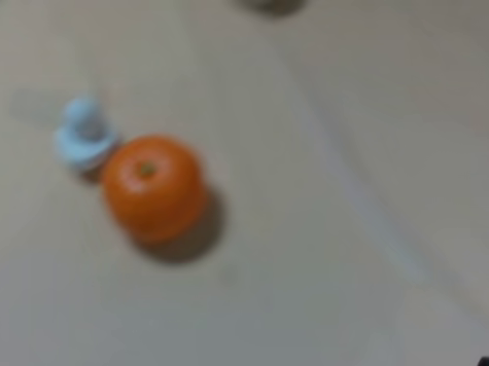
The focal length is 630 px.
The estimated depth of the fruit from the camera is 423 mm.
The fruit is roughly 68 mm across.
